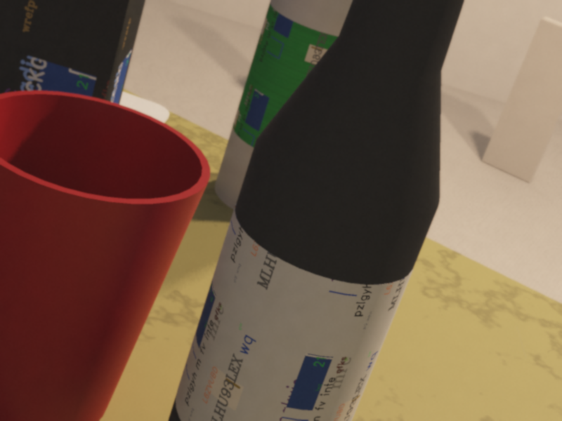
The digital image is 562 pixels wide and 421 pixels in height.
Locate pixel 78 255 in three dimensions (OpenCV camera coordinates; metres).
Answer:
(-0.065, 0.014, 0.340)

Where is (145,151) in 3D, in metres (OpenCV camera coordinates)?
(-0.052, -0.023, 0.402)

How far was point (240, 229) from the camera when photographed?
32.3 centimetres

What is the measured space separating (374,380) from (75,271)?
0.624ft

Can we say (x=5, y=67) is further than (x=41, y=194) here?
Yes

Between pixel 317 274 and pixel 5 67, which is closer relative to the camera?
pixel 317 274

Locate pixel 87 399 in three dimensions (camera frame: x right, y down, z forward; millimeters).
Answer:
(-70, 69, 383)

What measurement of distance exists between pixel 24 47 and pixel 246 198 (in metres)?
0.292

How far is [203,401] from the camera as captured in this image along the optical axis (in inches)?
13.46

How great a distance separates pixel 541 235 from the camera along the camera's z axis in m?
2.757

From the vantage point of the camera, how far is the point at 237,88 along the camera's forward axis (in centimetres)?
306.8

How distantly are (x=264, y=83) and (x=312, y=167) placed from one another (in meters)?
0.278

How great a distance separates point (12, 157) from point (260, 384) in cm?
13.5

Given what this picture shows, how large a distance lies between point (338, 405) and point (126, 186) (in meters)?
0.127

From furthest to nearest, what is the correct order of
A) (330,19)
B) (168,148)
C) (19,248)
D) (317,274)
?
(330,19) > (168,148) > (19,248) > (317,274)

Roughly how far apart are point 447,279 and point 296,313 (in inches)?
11.93

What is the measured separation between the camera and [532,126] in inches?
119.66

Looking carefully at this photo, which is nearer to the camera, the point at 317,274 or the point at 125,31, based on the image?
the point at 317,274

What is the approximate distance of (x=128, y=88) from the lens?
281.5 centimetres

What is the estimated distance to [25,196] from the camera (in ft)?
1.085

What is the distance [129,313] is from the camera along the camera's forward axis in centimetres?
36.7

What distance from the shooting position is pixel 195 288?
513 millimetres

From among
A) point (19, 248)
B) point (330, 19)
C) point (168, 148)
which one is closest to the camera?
point (19, 248)
